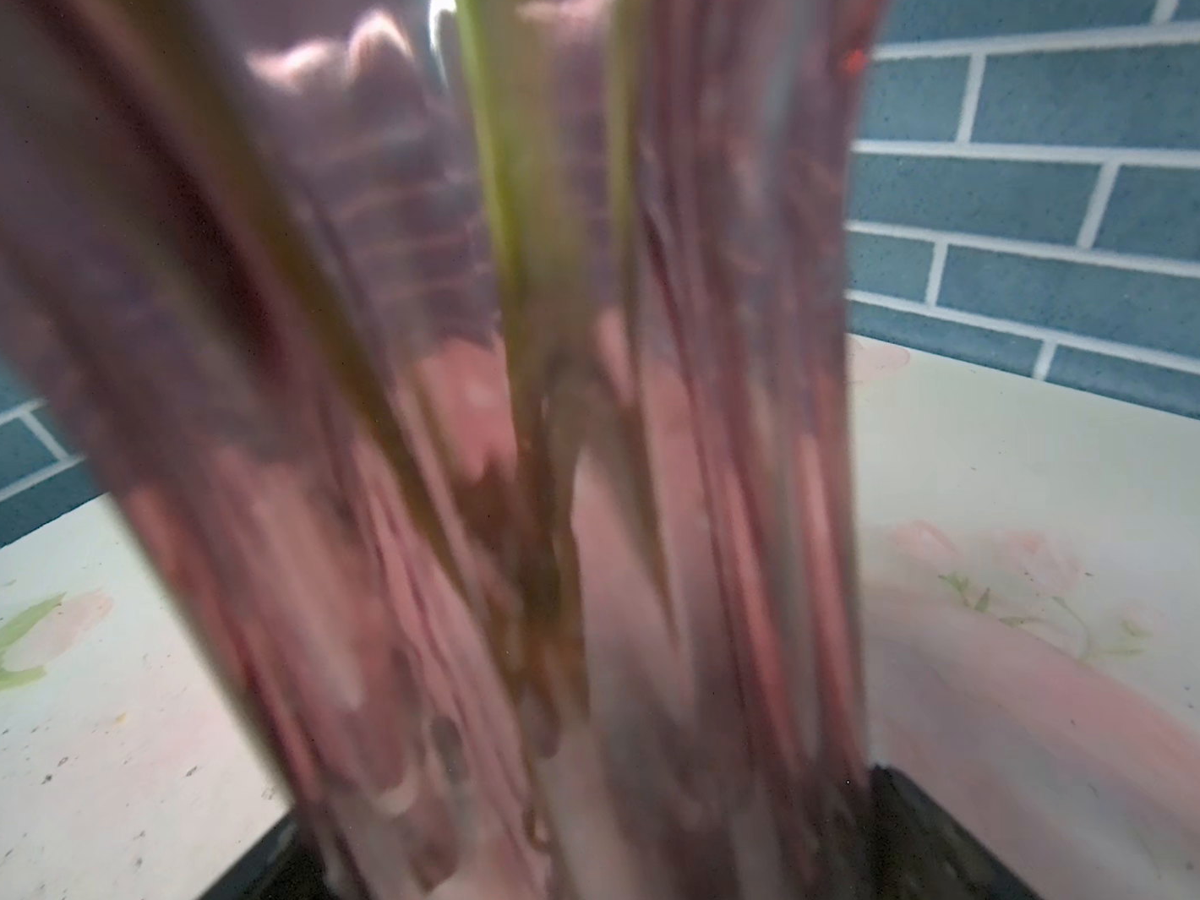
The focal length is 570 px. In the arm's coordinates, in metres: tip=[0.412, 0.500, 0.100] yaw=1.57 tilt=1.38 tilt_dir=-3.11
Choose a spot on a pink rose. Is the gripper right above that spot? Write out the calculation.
Pink rose: pixel (53, 635)
Spot straight below the gripper: below the picture
Offset right in the picture ≈ -0.282 m
Offset up in the picture ≈ 0.134 m
Picture right, in the arm's axes = (cos(yaw), sin(yaw)) = (cos(1.57), sin(1.57)) = (0.001, 1.000)
Picture up, in the arm's axes = (-sin(yaw), cos(yaw)) = (-1.000, 0.001)
Move = offset right · picture right + offset up · picture up = -0.282 · (0.001, 1.000) + 0.134 · (-1.000, 0.001) = (-0.134, -0.282) m
New position = tip + move = (0.412, 0.500) + (-0.134, -0.282) = (0.278, 0.218) m
Distance to move = √((-0.134)² + (-0.282)²) = 0.312 m
Lined up (within 0.02 m)? 0.312 ≥ 0.02, so no
